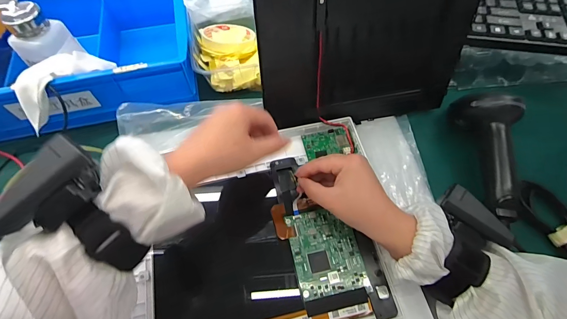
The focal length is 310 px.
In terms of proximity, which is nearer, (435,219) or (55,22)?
(435,219)

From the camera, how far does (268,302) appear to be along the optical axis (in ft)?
1.322

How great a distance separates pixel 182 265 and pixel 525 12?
0.567m

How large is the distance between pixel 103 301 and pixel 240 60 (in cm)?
33.7

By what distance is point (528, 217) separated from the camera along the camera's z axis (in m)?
0.360

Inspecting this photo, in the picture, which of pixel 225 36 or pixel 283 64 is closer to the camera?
pixel 283 64

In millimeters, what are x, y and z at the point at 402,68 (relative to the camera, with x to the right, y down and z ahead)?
(146, -111, 381)

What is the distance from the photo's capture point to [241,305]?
397mm

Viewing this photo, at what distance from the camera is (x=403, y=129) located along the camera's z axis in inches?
16.59

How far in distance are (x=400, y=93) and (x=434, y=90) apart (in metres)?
0.043

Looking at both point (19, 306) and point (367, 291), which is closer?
point (19, 306)

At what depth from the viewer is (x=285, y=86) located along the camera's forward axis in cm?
34.2

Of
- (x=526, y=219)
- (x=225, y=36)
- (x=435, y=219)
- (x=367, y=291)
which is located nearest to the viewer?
(x=435, y=219)

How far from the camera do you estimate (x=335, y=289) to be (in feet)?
1.017

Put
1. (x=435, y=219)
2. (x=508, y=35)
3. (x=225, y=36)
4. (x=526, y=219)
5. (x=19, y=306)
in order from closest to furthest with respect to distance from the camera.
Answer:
(x=19, y=306) < (x=435, y=219) < (x=526, y=219) < (x=508, y=35) < (x=225, y=36)

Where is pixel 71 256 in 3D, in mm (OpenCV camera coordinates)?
(-136, 62, 199)

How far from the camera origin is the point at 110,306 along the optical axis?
0.218m

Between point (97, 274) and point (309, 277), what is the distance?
0.189 m

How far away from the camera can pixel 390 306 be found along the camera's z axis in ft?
1.006

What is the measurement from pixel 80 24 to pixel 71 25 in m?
0.014

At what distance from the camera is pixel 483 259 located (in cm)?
27.9

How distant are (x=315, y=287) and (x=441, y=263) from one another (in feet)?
0.391

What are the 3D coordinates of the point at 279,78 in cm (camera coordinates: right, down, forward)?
(-0.4, -8.8, 33.5)
